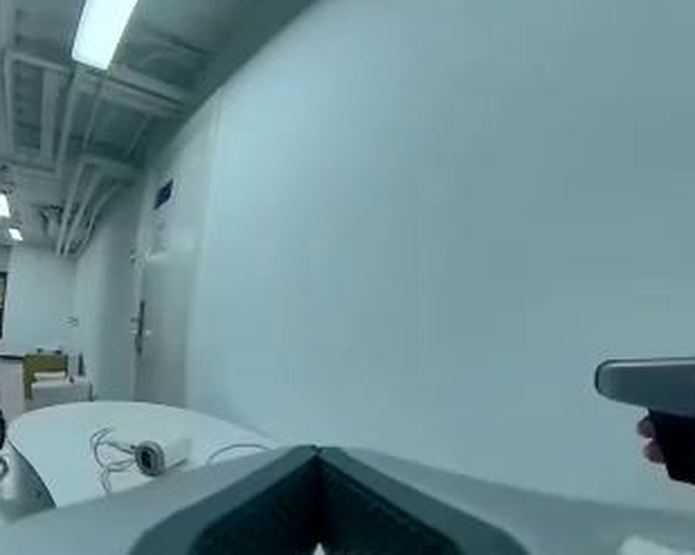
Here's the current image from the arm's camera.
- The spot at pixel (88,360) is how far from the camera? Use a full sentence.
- The distance from the camera to the spot at pixel (88,360) comes out to 130.3in.
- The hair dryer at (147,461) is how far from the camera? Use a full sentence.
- The distance from the camera to the hair dryer at (147,461) comes out to 21.6in.
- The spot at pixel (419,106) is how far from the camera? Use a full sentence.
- The distance from the camera to the spot at pixel (419,106) comes out to 25.9in.
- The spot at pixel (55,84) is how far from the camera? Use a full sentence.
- The distance from the camera to the spot at pixel (55,84) comes out to 53.2in.
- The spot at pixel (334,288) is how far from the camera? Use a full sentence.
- The distance from the camera to the spot at pixel (334,288) comes out to 30.0in.
